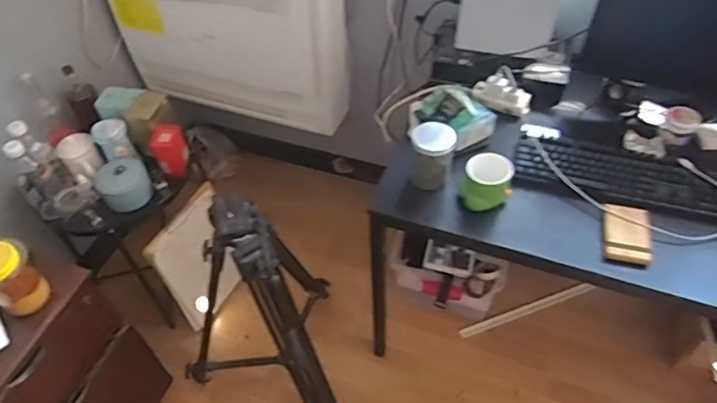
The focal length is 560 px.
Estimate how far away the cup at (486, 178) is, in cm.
113.3
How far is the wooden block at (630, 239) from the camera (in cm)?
110.1
